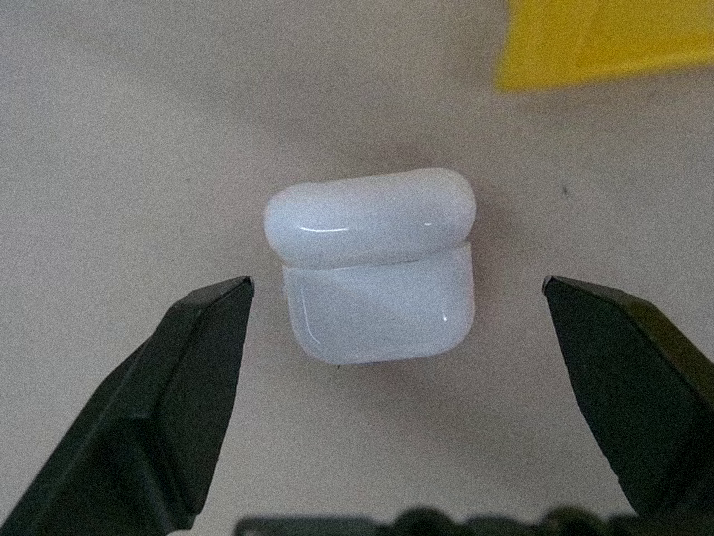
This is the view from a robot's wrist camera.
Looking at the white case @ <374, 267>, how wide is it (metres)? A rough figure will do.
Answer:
0.05 m, roughly.
